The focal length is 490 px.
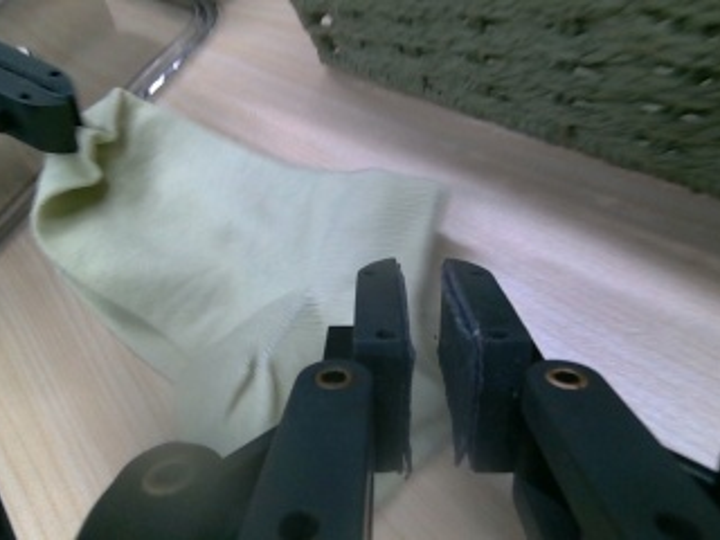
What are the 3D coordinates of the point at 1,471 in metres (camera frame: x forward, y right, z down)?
(0.175, -0.126, 0.071)

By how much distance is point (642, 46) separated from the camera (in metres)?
0.10

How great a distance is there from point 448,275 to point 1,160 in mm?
300

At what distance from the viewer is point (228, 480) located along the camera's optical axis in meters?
0.06

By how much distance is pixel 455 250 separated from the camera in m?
0.15

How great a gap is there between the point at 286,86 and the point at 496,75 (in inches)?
4.20

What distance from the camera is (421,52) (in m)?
0.16

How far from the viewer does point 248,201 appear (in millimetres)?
171

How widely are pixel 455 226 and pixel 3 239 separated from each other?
22.6cm

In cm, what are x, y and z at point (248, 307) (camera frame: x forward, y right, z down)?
(14.7, -3.3, 1.1)

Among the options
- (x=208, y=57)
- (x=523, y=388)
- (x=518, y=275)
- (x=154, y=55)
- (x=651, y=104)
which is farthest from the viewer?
(x=154, y=55)

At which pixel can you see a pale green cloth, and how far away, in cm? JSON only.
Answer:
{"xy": [228, 237], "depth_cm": 16.5}

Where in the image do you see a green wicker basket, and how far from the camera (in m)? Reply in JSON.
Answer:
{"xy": [631, 91], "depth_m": 0.115}

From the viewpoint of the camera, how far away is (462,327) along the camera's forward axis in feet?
0.26

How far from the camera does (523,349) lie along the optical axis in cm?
7.1

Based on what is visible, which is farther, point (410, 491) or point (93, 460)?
point (93, 460)

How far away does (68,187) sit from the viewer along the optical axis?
18.6cm

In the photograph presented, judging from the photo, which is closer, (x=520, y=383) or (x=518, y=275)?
(x=520, y=383)
